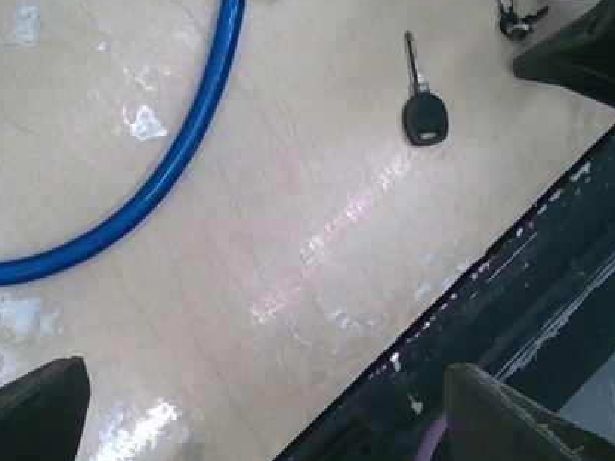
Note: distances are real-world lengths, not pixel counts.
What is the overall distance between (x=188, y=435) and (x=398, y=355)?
12.6 centimetres

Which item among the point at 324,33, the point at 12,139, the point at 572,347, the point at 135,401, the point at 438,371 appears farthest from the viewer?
the point at 572,347

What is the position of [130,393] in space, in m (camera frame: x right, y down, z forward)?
(-0.091, 0.084, 0.319)

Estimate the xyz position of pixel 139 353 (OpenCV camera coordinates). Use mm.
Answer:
(-86, 63, 319)

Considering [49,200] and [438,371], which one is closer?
[49,200]

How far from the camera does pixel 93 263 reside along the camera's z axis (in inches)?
12.19

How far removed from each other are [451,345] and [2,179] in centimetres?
25.8

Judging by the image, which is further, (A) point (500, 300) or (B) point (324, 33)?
(A) point (500, 300)

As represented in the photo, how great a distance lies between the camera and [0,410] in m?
0.104

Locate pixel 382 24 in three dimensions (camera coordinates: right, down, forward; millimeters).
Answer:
(40, -112, 355)

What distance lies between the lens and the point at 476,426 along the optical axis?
0.122m

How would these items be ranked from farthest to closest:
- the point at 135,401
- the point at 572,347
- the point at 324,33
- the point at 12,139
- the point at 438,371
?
the point at 572,347 > the point at 438,371 > the point at 324,33 > the point at 135,401 > the point at 12,139

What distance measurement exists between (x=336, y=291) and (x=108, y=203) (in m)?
0.130

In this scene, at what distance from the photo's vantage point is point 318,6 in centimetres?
34.2

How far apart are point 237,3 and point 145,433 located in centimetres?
22.0

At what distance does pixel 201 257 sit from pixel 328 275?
0.234ft

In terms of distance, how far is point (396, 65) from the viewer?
1.178ft

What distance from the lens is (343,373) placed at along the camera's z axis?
0.357 meters

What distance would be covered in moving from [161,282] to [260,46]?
0.131m

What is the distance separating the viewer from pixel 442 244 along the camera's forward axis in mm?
374

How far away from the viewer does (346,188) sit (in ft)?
1.156

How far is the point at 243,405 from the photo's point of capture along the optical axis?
1.111 feet
